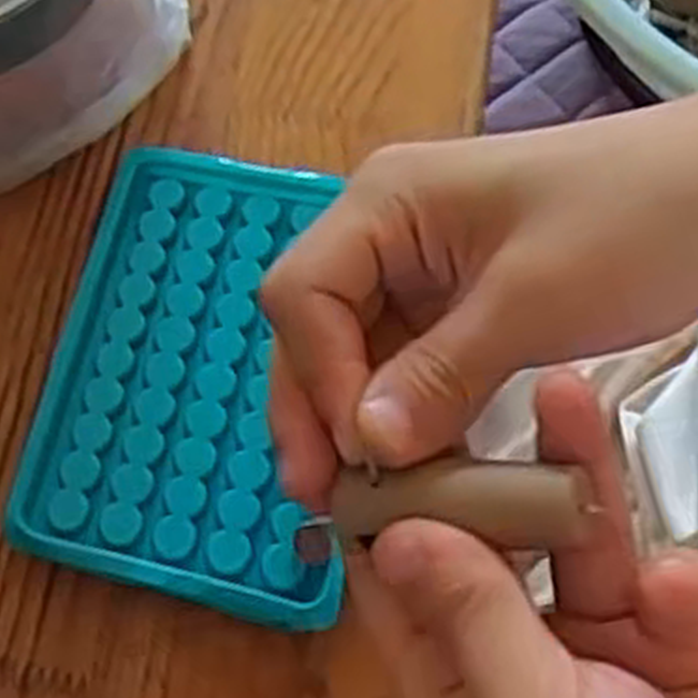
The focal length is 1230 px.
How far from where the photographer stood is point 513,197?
0.259m

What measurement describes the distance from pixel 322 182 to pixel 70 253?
8.6 centimetres

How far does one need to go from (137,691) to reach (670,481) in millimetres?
167

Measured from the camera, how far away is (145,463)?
1.170 feet

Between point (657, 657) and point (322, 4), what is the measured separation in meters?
0.266

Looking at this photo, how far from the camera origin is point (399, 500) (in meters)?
0.257

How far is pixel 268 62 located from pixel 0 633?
209 mm

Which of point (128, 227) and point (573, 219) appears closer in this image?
point (573, 219)

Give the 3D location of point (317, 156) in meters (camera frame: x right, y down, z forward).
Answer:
(-0.011, -0.066, 0.418)

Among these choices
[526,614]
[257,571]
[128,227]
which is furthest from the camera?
[128,227]

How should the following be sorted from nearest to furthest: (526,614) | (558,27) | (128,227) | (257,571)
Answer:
(526,614), (257,571), (128,227), (558,27)

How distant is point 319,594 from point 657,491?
4.37 inches

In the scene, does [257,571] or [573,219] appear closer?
[573,219]

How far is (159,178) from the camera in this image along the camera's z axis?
388mm

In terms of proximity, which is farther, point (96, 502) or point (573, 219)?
point (96, 502)

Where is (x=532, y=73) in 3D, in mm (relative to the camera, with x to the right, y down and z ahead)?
(81, -123, 552)

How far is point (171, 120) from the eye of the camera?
0.414 metres

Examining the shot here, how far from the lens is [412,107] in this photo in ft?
1.395

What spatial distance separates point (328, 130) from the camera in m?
0.420

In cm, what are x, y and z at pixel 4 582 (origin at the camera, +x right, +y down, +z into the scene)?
(-9.9, 6.7, 35.4)

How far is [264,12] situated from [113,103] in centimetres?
7.3

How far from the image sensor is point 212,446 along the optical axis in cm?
35.9

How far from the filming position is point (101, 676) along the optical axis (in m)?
0.348
